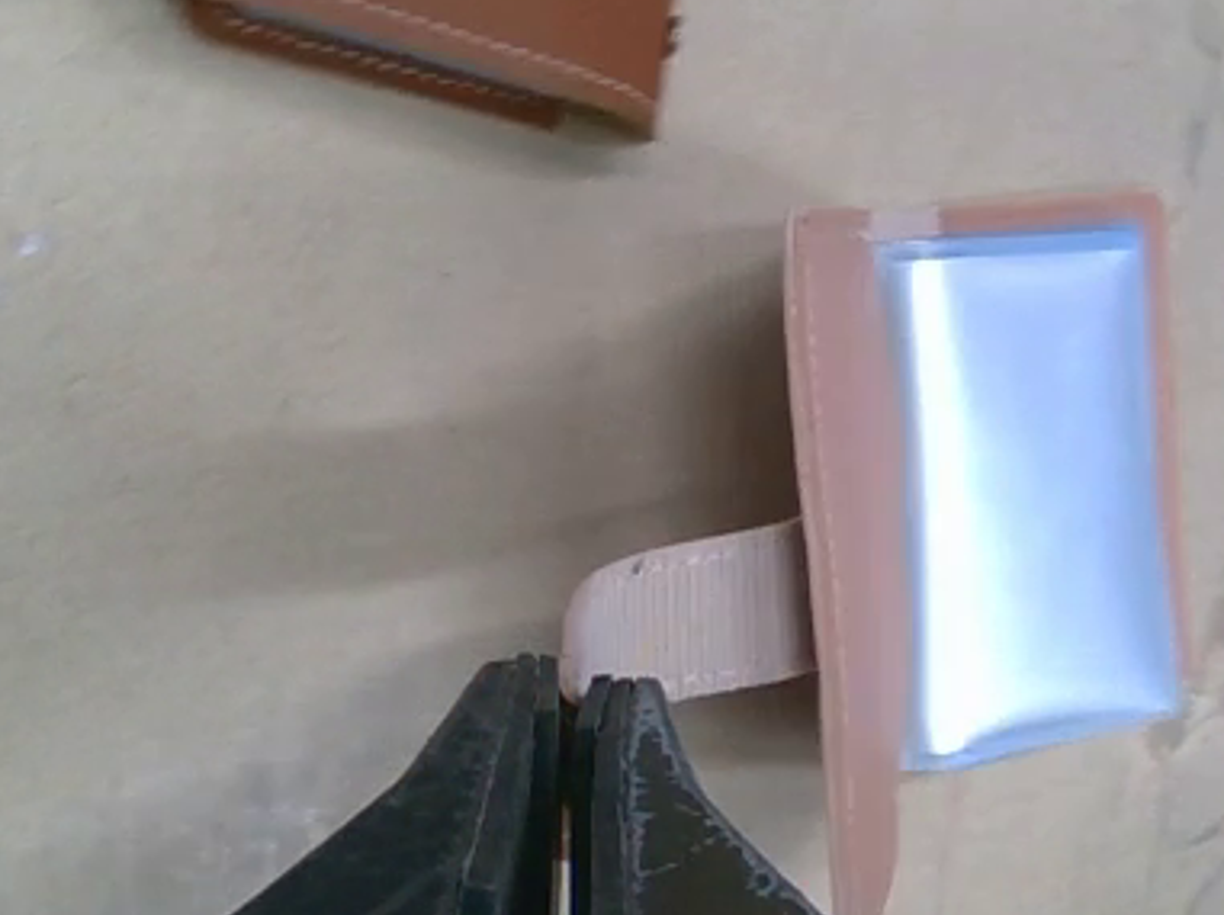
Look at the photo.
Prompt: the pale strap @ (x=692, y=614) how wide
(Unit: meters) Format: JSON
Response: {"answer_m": 0.020}

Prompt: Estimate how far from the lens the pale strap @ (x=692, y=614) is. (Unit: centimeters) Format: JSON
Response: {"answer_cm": 18.6}

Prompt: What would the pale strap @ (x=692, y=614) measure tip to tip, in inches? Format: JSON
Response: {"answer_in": 1.3}

